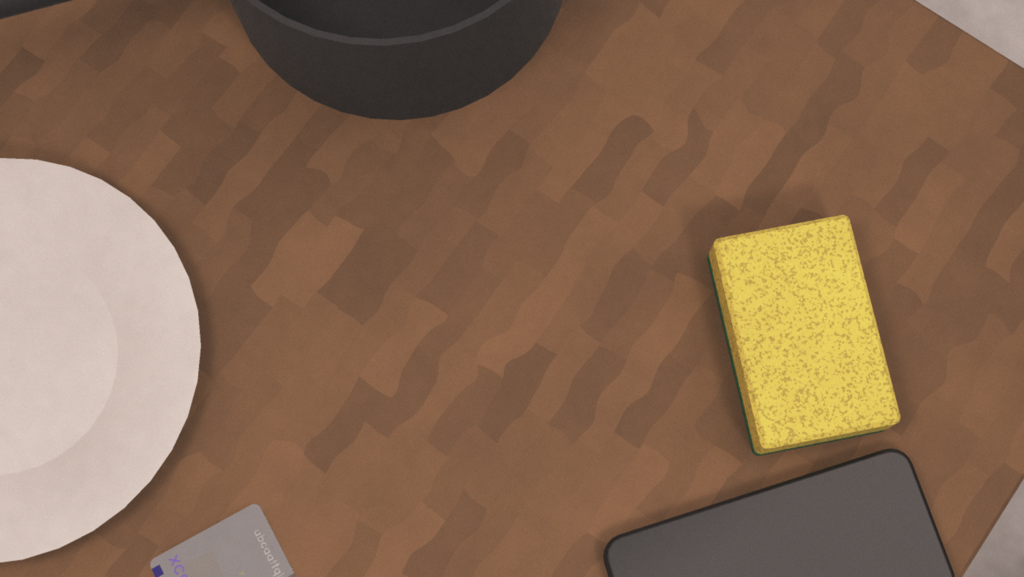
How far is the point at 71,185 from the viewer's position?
0.687 m

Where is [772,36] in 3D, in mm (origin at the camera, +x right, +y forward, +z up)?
(125, 720, 121)

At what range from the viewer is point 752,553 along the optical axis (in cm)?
65.4

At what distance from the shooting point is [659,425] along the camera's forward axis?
67.5 centimetres

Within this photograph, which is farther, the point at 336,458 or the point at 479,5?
the point at 479,5

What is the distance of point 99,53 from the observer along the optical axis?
28.28 inches

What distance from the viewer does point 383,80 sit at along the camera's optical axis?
2.158 feet

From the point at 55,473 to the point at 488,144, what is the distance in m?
0.246

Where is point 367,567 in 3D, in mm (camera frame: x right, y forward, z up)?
(-64, 660, -123)

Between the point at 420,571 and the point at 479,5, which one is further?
the point at 479,5

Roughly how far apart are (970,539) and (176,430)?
353mm

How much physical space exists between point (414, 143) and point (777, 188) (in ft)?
0.563

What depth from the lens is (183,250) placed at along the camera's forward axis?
2.280 feet

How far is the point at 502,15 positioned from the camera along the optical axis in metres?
0.631

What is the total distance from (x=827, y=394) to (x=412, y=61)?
0.753 feet

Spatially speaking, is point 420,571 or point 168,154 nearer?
point 420,571

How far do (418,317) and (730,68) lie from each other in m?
0.191

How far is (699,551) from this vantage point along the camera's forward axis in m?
0.654

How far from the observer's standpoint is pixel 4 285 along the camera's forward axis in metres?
0.687

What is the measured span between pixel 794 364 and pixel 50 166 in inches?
13.71

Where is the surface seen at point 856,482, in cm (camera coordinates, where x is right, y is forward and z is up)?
(15.2, 66.1, -8.6)
